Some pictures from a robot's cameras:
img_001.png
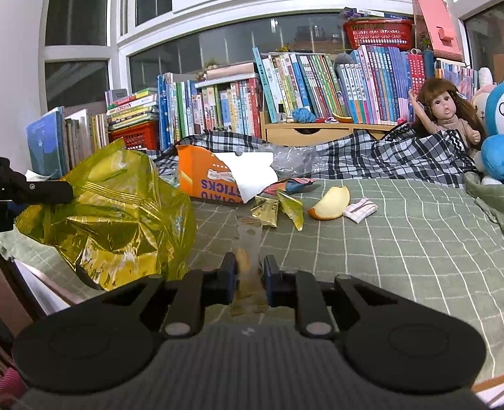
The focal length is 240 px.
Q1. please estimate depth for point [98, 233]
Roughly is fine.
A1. 15 centimeters

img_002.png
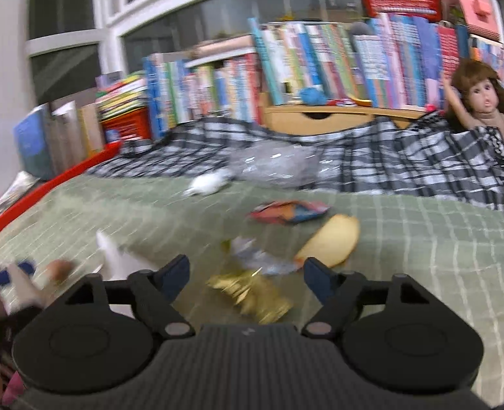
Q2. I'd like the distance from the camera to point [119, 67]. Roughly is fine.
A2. 85 centimeters

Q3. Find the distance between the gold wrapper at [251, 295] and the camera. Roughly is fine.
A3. 18 centimeters

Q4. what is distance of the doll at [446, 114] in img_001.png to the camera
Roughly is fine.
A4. 39 centimeters

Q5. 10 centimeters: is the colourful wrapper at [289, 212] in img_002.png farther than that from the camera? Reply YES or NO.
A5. YES

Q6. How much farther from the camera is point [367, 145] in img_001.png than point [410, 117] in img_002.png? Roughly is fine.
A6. 16 centimeters

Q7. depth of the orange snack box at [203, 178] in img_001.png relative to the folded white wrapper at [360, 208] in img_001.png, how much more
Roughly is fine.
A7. 5 centimeters

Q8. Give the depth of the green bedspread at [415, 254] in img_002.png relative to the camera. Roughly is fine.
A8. 20 centimeters

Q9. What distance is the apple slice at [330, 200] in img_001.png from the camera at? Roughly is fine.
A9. 31 centimeters

